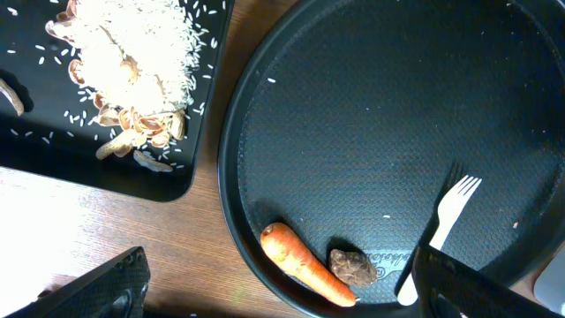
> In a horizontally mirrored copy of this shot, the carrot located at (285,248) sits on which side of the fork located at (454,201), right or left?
Right
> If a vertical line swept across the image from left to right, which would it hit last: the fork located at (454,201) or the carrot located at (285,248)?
The fork
